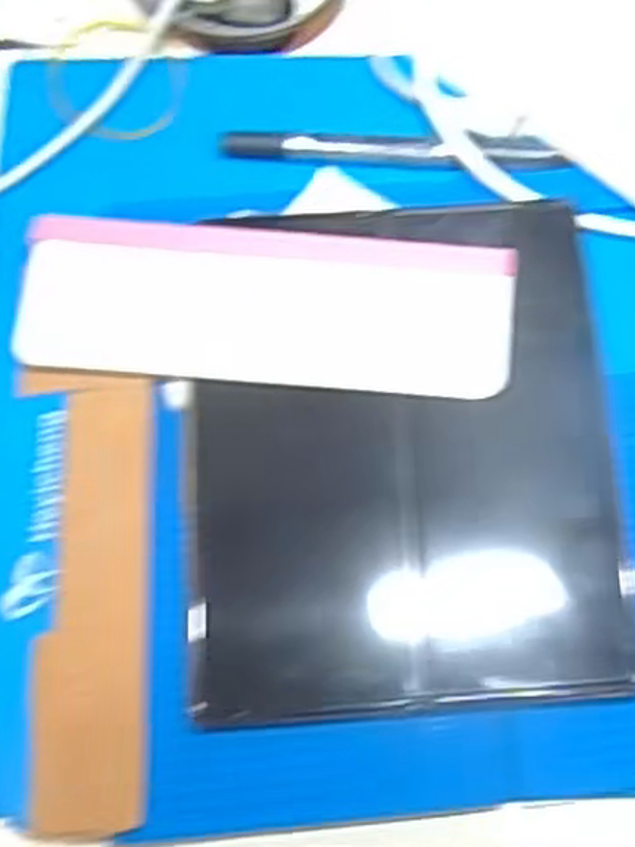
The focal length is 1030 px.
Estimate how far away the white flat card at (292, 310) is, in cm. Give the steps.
Endpoints: (20, 288), (512, 325)
True size ≈ 15.6 cm
Size in the image = sqrt((512 - 20)^2 + (325 - 288)^2) = 493 px
Distance = focal length * true size / size in the image = 1030 * 15.6 / 493 = 32.6 cm
